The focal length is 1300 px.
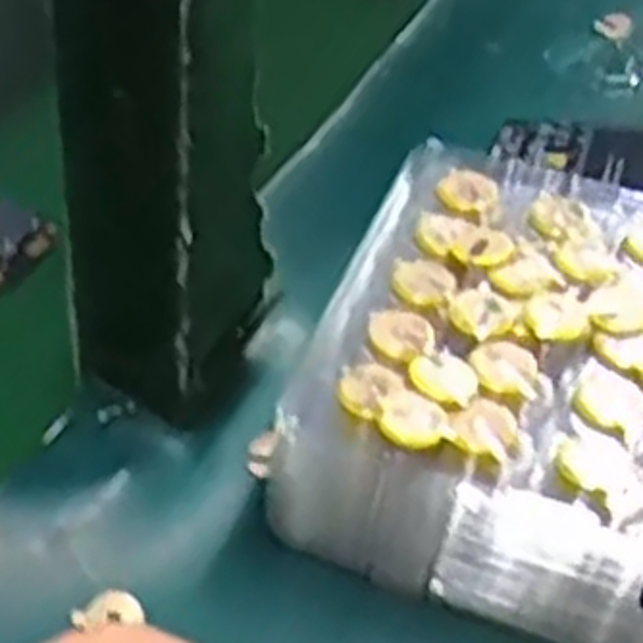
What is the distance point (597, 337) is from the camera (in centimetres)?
39.4

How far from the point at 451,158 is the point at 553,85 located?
0.15 metres

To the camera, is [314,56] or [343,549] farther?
[314,56]

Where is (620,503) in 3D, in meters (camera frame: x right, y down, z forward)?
(0.079, 0.048, 0.352)

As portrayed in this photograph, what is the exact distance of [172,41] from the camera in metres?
0.33

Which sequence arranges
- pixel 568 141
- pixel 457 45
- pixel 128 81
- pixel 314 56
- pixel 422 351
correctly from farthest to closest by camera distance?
pixel 314 56
pixel 457 45
pixel 568 141
pixel 422 351
pixel 128 81

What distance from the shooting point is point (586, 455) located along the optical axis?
363 millimetres

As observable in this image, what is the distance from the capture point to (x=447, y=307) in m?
0.40

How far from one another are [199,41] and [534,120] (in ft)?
0.92

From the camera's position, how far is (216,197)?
1.209 feet

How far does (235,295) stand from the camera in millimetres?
400

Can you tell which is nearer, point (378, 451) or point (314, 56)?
point (378, 451)

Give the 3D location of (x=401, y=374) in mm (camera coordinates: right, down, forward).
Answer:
(23, 15, 376)

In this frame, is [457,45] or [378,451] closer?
[378,451]

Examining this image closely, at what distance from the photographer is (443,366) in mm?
376

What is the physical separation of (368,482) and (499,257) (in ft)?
0.29

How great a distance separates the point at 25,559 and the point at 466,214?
17.9 cm

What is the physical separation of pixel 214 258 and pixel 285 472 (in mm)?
66

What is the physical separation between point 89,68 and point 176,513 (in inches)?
5.65

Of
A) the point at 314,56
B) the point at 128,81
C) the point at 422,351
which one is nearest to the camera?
the point at 128,81

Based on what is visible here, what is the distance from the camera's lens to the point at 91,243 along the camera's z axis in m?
0.39

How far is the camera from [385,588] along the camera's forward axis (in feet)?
1.29

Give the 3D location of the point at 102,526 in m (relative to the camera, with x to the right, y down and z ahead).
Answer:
(-0.067, 0.063, 0.398)
